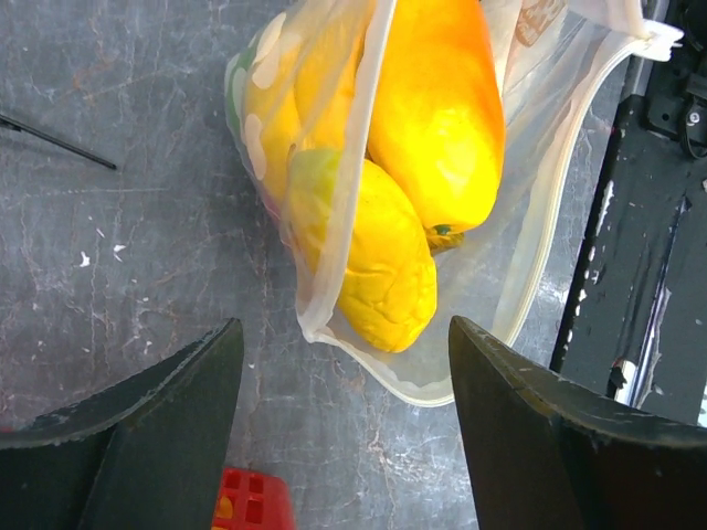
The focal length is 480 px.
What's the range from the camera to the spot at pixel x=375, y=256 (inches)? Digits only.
6.9
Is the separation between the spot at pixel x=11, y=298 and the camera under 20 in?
yep
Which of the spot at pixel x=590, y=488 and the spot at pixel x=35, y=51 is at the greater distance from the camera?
spot at pixel x=35, y=51
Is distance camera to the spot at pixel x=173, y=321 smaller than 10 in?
nope
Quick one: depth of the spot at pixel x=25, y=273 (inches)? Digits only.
13.2
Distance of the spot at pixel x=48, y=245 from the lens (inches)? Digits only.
13.3
